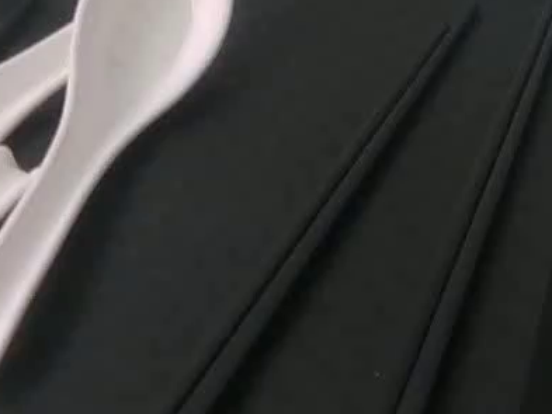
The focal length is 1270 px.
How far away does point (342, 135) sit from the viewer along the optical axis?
0.395 m

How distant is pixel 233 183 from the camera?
38.8 cm

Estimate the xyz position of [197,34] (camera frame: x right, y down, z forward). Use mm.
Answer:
(-24, -55, 423)

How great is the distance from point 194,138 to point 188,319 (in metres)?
0.082

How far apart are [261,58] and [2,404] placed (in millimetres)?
155

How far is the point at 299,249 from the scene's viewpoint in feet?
1.167

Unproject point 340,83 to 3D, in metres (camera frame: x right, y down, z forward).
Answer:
(0.021, -0.040, 0.418)

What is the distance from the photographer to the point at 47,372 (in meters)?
0.343

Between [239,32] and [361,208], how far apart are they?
108 millimetres

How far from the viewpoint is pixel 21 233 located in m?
0.363

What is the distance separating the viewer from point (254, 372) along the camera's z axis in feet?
1.080

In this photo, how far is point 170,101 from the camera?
16.11 inches

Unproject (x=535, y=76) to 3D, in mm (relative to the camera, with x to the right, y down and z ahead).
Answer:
(81, -42, 399)

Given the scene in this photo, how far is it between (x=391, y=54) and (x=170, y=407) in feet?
0.517

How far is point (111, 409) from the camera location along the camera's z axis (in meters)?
0.328

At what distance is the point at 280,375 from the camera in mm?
326
